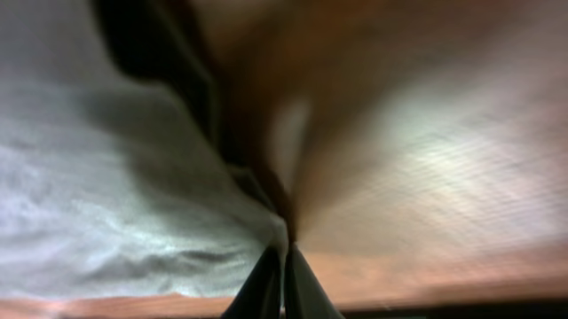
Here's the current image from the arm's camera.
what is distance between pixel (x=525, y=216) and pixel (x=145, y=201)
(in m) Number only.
0.113
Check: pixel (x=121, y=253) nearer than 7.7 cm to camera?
no
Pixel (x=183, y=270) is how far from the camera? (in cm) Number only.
13.5
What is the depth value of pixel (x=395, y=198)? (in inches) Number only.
2.9
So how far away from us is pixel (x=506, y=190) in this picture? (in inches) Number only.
2.6
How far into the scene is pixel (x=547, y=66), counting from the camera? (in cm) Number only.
4.4
